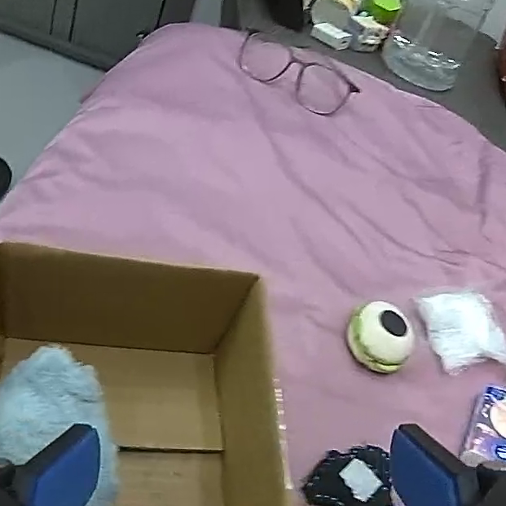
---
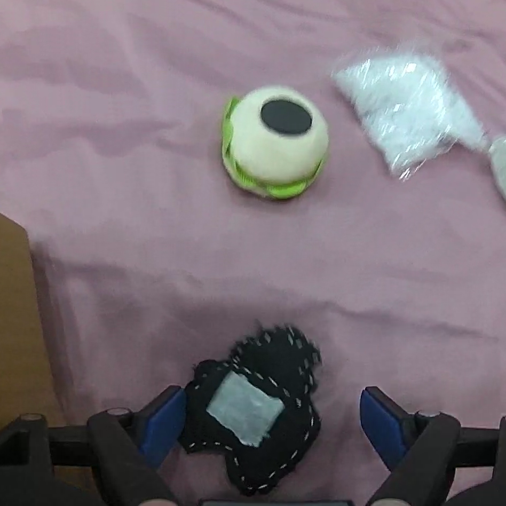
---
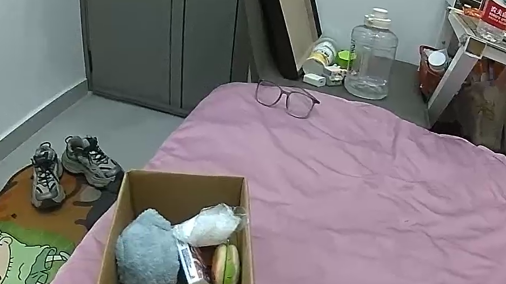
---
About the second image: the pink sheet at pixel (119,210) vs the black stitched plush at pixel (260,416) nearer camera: The black stitched plush
